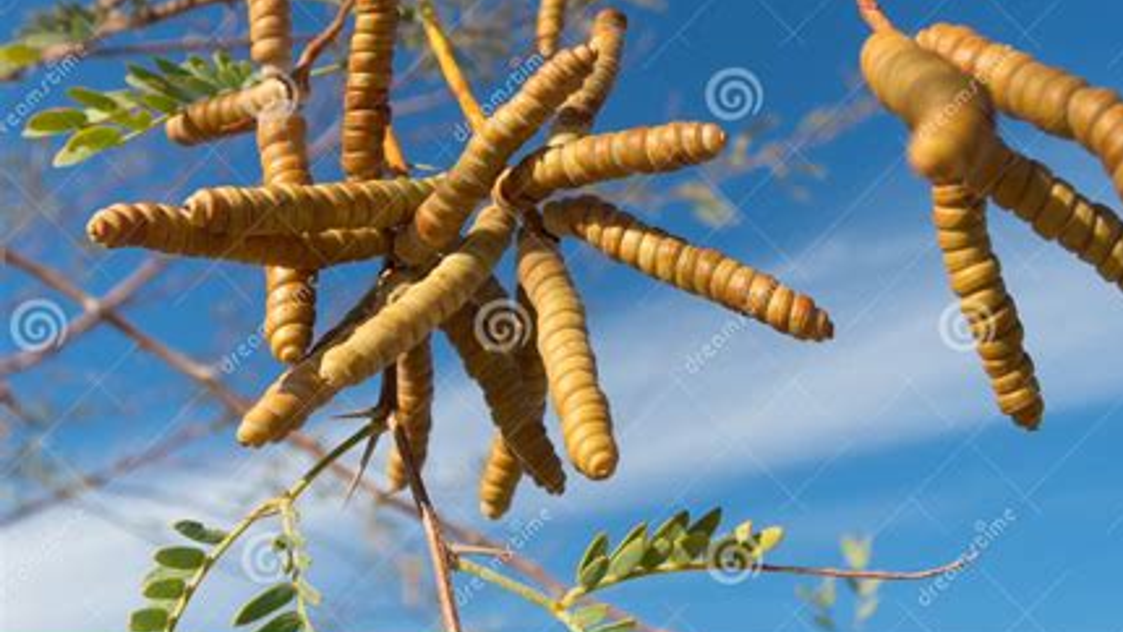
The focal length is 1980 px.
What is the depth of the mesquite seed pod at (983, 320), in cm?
19.3
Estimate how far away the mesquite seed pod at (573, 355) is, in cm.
21.0
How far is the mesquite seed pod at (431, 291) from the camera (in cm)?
21.4
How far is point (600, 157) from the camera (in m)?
0.214
